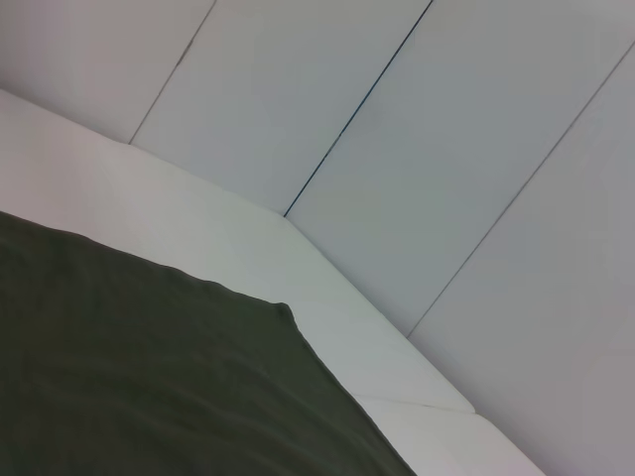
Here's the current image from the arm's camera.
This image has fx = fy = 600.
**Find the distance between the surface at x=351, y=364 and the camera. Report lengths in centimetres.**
approx. 74.3 cm

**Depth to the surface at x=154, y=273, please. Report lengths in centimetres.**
approx. 59.7 cm

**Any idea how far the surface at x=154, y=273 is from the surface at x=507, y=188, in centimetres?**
approx. 65.6 cm

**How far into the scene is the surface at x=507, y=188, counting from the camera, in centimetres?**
approx. 102.3 cm

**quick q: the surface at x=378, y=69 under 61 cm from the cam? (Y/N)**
N

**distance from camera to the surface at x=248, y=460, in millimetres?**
approx. 416 mm

